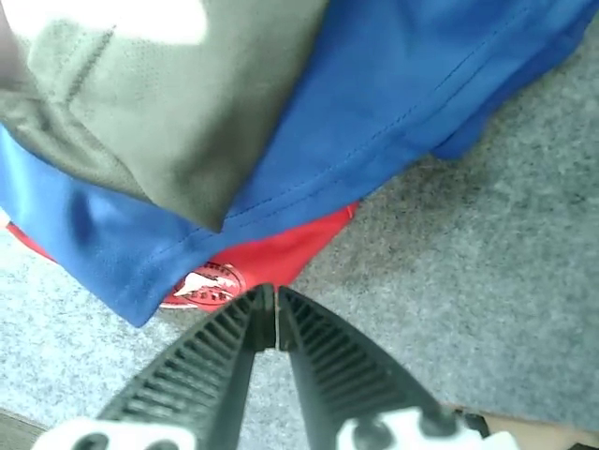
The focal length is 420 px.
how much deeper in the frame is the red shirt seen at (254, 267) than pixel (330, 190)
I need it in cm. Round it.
5

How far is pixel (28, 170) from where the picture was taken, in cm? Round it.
16

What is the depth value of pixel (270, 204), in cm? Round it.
16

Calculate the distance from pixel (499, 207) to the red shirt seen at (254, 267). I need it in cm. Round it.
12

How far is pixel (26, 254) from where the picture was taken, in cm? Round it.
26

